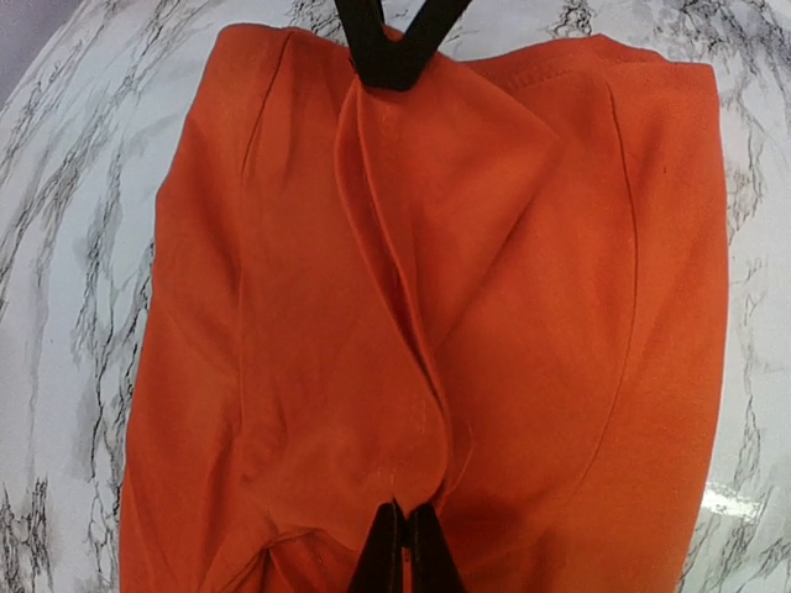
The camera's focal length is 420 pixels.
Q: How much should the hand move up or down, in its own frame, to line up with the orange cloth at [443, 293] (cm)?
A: 3.5 cm up
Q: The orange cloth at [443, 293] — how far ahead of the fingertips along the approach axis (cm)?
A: approx. 6.0 cm
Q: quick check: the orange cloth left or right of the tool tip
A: right
